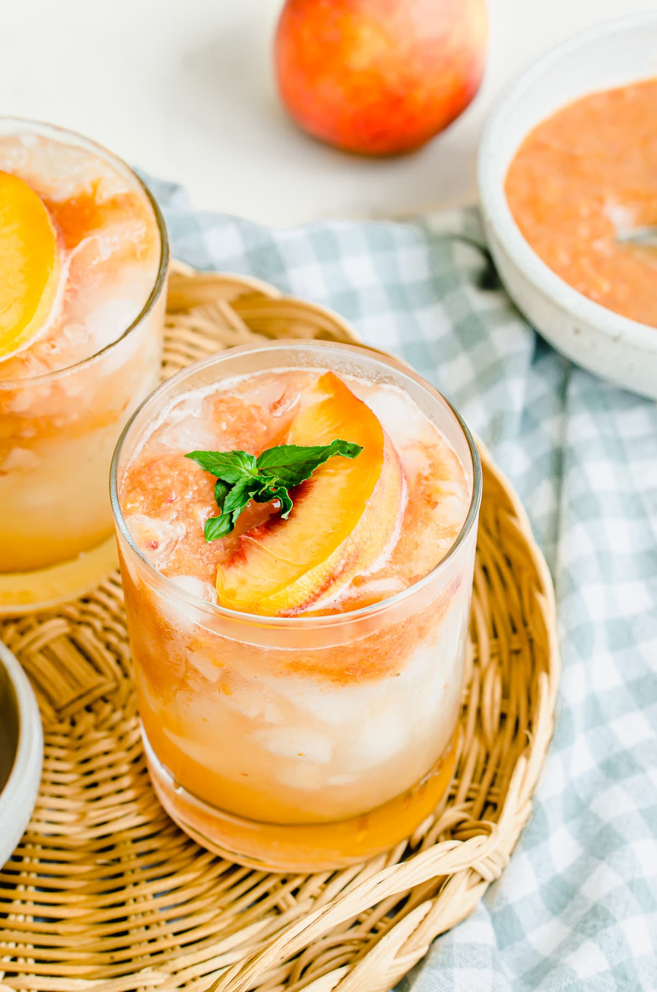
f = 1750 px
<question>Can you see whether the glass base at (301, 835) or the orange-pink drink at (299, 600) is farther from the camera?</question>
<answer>the glass base</answer>
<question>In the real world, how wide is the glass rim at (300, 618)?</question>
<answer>approx. 0.082m</answer>
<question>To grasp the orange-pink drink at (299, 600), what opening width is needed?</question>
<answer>approx. 0.081m</answer>
